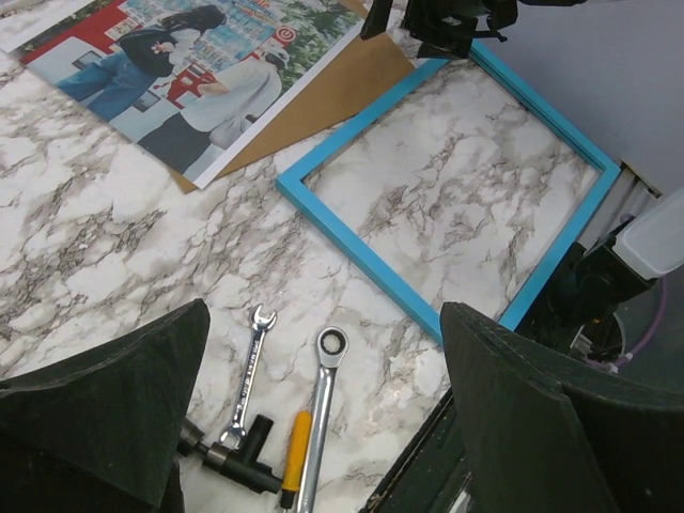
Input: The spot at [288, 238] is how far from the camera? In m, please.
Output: 0.503m
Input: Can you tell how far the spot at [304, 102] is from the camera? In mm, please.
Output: 575mm
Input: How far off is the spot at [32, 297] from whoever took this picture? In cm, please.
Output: 41.3cm
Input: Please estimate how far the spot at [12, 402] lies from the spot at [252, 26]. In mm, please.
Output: 653mm
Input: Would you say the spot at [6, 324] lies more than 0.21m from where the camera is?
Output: yes
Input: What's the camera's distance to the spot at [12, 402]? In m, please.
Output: 0.065m
